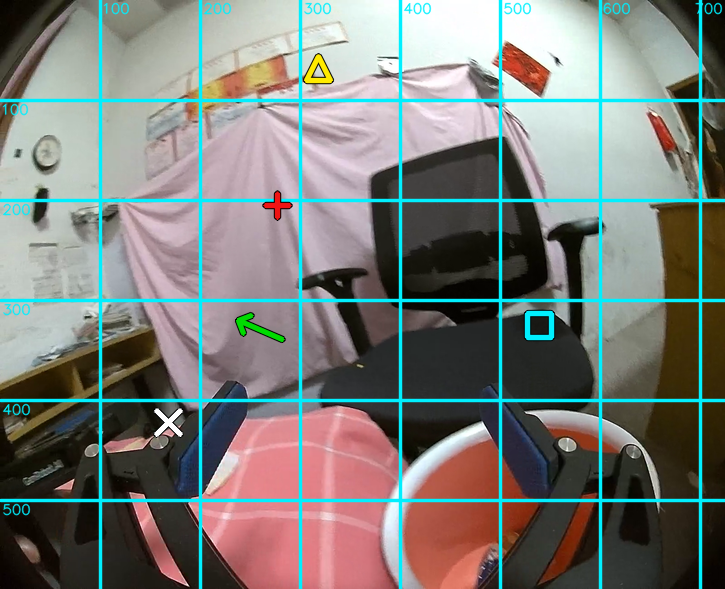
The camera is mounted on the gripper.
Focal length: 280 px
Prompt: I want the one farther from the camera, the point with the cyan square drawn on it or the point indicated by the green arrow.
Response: the point indicated by the green arrow

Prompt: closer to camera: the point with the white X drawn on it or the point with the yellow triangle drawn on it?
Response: the point with the yellow triangle drawn on it

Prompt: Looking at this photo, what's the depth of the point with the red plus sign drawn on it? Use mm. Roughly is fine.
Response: 1003mm

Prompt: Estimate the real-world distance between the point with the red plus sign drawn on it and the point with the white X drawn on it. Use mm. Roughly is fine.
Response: 1248mm

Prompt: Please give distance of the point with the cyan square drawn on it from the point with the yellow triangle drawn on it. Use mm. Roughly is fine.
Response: 1343mm

